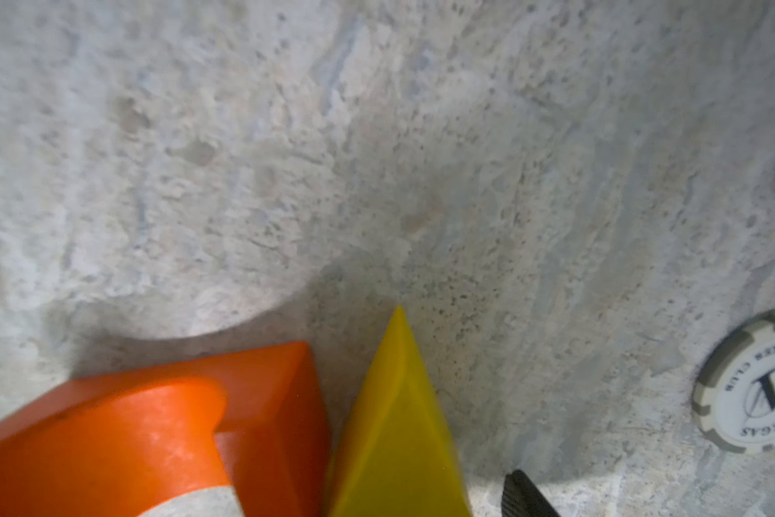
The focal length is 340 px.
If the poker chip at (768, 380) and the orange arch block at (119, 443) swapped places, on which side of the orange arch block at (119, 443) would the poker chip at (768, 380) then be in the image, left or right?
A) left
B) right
A) left
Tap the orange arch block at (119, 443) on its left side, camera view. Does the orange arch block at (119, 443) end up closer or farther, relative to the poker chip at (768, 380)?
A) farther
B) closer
B) closer
